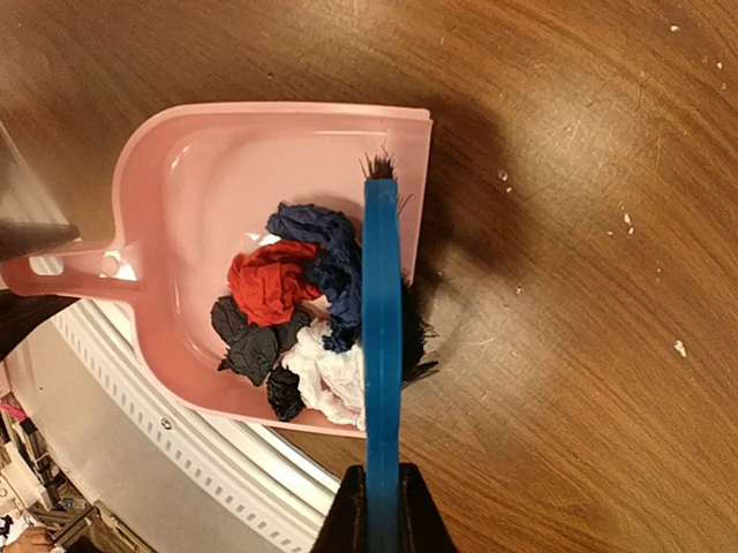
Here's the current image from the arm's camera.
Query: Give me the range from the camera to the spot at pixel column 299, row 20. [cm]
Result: It's roughly 13.7cm from the lens.
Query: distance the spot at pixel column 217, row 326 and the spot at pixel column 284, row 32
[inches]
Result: It's about 5.2in.
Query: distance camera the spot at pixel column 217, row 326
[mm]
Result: About 168mm from the camera.
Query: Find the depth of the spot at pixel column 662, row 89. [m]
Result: It's 0.102m away.
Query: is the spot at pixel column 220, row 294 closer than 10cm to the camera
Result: no
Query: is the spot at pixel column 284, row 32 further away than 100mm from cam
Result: yes
